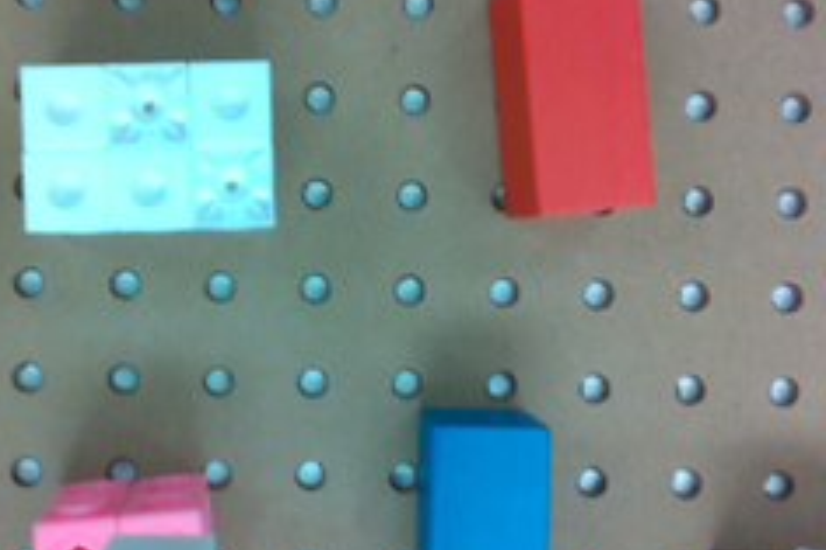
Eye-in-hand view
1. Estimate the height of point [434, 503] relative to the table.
About 2.9 centimeters
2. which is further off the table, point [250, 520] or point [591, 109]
Point [591, 109]
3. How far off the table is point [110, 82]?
About 3.7 centimeters
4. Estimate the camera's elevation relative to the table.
About 28.0 centimeters
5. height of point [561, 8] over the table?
About 3.0 centimeters
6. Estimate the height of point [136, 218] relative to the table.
About 3.7 centimeters
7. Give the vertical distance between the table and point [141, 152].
About 3.6 centimeters
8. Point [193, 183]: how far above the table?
About 3.6 centimeters
